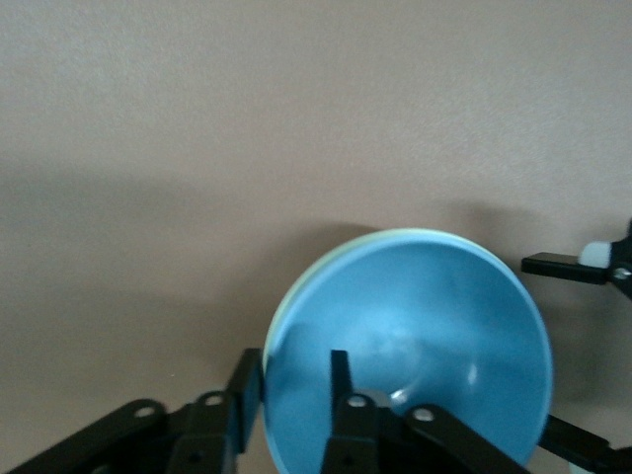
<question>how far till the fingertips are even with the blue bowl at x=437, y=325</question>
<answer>3.7 cm or so.</answer>
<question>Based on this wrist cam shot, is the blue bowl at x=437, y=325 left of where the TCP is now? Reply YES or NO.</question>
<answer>NO.</answer>
